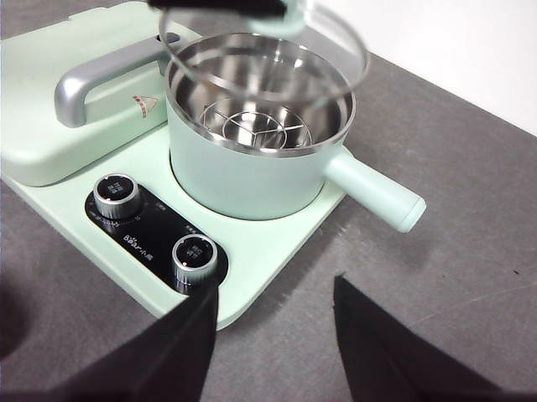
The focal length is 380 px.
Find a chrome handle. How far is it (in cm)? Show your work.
Position in the image: (94, 73)
Opposite edges: (55, 111), (161, 43)
Size in the image = √((161 - 55)² + (111 - 43)²) = 126 px
Real size ≈ 11.0 cm
Depth = focal length · real size / size in the image = 380 · 11.0 / 126 = 33.2 cm
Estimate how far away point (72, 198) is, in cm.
31.1
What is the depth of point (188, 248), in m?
0.281
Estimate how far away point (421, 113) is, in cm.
58.4
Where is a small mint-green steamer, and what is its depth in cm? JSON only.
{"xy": [254, 159], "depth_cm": 27.2}
